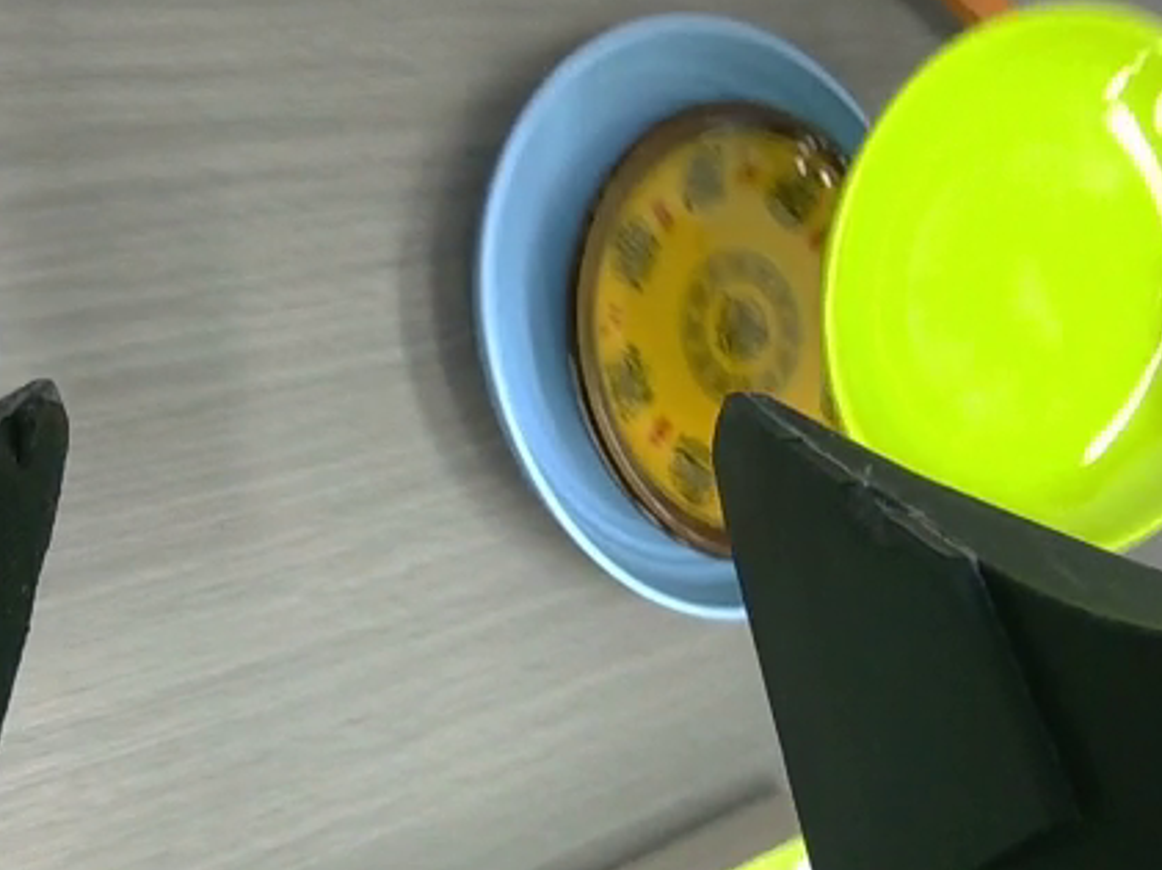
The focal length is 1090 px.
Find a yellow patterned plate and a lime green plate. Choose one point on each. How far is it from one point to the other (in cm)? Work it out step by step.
Yellow patterned plate: at (702, 255), depth ≈ 36.8 cm
Lime green plate: at (1075, 158), depth ≈ 30.1 cm
Offset across the image ≈ 9.2 cm
Depth offset = 36.8 - 30.1 = 6.7 cm
Straight-line distance = sqrt(offset across the image^2 + depth offset^2) = sqrt(9.2^2 + 6.7^2) = 11.4 cm
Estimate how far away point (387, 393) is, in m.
0.33
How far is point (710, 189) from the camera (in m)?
0.37
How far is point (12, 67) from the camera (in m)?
0.29
